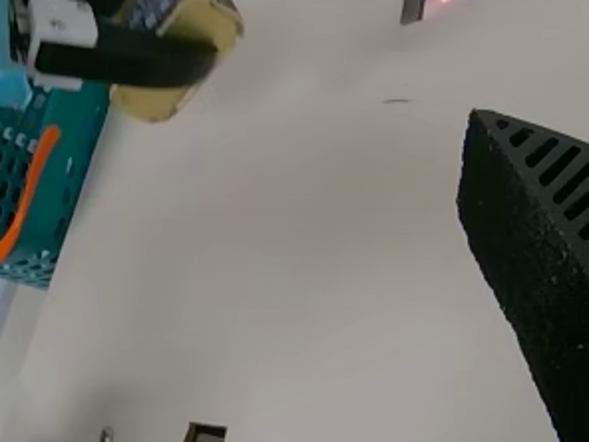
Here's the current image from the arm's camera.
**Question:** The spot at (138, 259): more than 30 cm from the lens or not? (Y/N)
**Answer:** Y

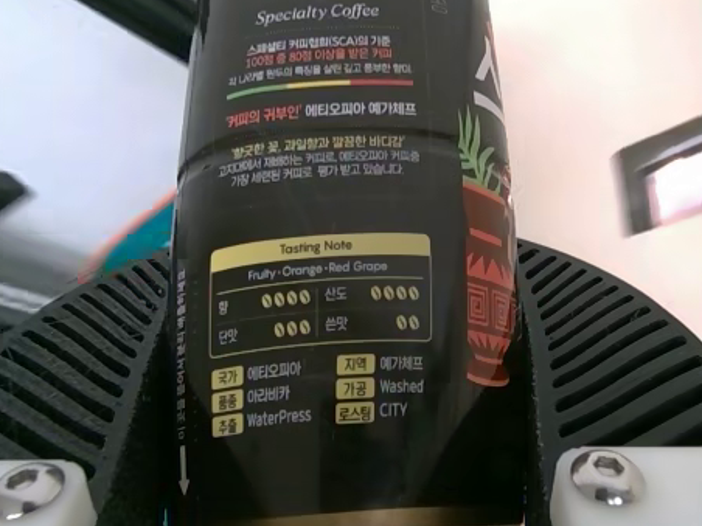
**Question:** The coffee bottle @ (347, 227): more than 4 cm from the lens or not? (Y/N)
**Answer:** Y

